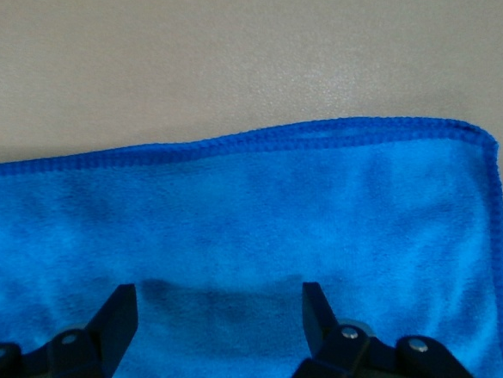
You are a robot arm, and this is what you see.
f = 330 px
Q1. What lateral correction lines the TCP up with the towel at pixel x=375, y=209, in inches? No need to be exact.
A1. right by 3

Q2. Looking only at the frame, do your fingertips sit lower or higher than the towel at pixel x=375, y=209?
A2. lower

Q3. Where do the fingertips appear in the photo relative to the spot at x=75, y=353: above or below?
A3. above

